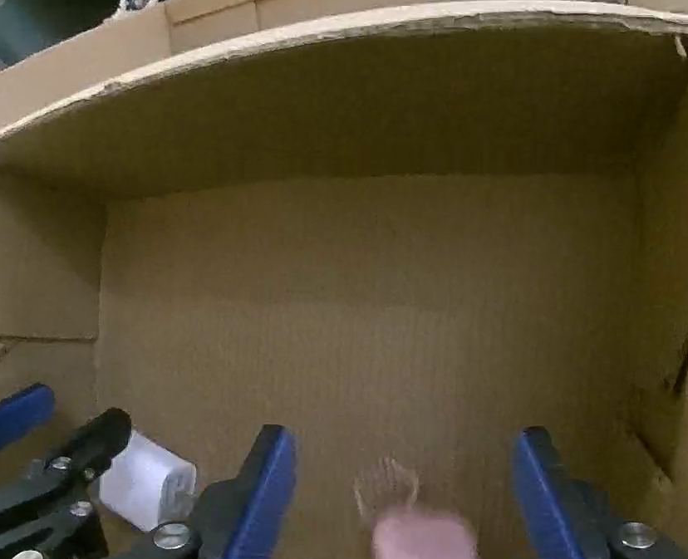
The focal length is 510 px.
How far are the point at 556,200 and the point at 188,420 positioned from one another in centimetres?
19.3

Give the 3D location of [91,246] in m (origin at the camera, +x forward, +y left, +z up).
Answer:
(0.266, 0.144, 0.020)

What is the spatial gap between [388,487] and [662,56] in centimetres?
17.6

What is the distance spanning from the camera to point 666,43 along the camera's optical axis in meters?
0.081

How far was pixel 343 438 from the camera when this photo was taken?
7.97 inches

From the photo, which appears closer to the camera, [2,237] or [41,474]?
[41,474]

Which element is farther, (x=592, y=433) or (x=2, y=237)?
(x=2, y=237)

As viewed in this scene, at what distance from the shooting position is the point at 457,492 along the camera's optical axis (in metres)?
0.180

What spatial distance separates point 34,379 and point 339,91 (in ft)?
0.699

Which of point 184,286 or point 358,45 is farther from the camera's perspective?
point 184,286

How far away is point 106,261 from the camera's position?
27.2 centimetres

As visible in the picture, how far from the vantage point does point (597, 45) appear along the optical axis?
0.296ft

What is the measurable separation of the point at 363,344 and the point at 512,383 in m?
0.061

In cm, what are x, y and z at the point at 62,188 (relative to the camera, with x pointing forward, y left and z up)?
(24.1, 15.1, 5.0)

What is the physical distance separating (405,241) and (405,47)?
0.336 feet

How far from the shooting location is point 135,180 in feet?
0.762

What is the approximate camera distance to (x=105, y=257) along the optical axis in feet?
0.895

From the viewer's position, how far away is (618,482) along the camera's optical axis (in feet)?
0.484

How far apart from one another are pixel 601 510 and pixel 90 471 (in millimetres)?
162

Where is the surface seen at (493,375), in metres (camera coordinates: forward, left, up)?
(0.182, -0.055, -0.035)

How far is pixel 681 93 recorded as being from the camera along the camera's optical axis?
0.319ft

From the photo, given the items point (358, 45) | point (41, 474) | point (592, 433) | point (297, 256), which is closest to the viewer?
point (358, 45)

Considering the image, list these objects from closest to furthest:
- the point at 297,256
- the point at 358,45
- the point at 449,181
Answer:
1. the point at 358,45
2. the point at 449,181
3. the point at 297,256
